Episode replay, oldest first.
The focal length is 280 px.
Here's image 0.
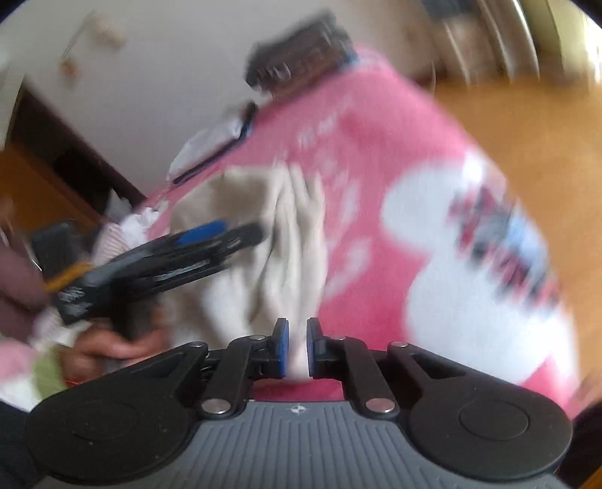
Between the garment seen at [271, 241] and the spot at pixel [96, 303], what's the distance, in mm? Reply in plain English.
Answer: distance from the garment seen at [271, 241] to the spot at pixel [96, 303] is roughly 166 millimeters
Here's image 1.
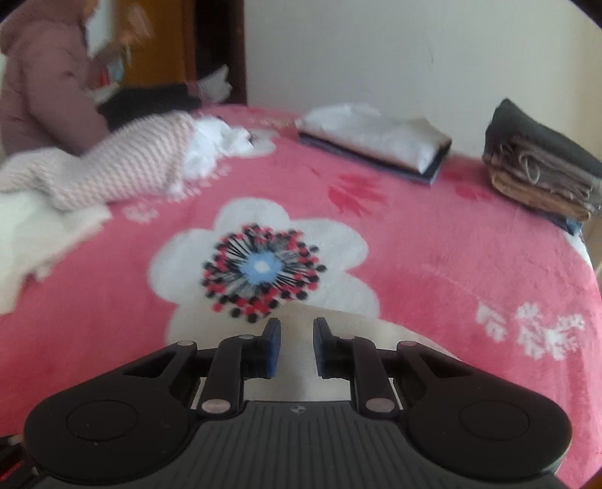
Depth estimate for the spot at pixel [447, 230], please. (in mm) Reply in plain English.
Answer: From the lens, the spot at pixel [447, 230] is about 340 millimeters away.
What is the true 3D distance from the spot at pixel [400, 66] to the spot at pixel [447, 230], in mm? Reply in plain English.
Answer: Going straight from the spot at pixel [400, 66] to the spot at pixel [447, 230] covers 1228 millimeters.
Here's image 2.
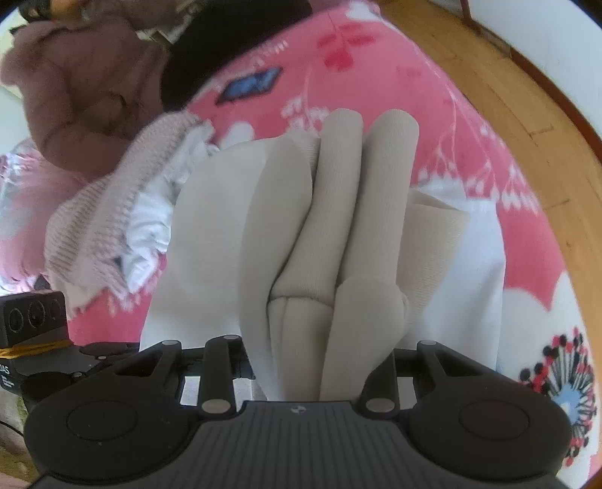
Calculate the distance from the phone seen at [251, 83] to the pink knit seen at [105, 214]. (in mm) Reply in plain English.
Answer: Going straight from the phone seen at [251, 83] to the pink knit seen at [105, 214] covers 399 millimeters.
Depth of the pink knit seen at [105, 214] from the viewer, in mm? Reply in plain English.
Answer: The z-distance from the camera to the pink knit seen at [105, 214] is 413 millimeters.
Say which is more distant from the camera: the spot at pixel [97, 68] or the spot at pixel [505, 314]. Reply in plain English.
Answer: Of the spot at pixel [97, 68] and the spot at pixel [505, 314], the more distant from the viewpoint is the spot at pixel [97, 68].
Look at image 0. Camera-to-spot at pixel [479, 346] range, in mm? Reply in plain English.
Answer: The spot at pixel [479, 346] lies at roughly 138 millimeters from the camera.
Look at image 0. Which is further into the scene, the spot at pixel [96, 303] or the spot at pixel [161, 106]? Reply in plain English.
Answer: Measured from the camera, the farther of the spot at pixel [96, 303] and the spot at pixel [161, 106] is the spot at pixel [161, 106].
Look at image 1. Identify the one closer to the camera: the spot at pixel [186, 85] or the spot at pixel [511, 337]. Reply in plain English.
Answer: Out of the spot at pixel [186, 85] and the spot at pixel [511, 337], closest to the camera is the spot at pixel [511, 337].
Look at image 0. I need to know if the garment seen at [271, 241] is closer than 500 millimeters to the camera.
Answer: Yes.
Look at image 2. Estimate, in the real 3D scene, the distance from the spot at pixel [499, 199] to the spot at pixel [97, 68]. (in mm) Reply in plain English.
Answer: From the spot at pixel [499, 199] to the spot at pixel [97, 68] it is 866 millimeters.
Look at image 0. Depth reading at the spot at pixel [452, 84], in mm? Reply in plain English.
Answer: The spot at pixel [452, 84] has a depth from the camera of 1179 millimeters.
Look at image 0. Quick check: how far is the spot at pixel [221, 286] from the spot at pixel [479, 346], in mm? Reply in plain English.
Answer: The distance separating the spot at pixel [221, 286] and the spot at pixel [479, 346] is roughly 196 millimeters.
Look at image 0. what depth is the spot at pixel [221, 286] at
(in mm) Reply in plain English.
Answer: The distance from the camera to the spot at pixel [221, 286] is 226 millimeters.
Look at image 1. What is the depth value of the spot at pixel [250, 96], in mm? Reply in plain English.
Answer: Along the camera's viewing axis, the spot at pixel [250, 96] is 1737 millimeters out.
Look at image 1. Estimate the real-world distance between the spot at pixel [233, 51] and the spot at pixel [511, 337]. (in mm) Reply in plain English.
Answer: The segment joining the spot at pixel [233, 51] and the spot at pixel [511, 337] has a length of 2231 millimeters.
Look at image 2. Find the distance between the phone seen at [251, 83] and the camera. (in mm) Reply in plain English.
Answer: Looking through the camera, the phone seen at [251, 83] is about 515 millimeters away.
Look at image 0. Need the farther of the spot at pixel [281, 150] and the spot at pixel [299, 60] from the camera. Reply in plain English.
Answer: Of the spot at pixel [281, 150] and the spot at pixel [299, 60], the one with the larger depth is the spot at pixel [299, 60].
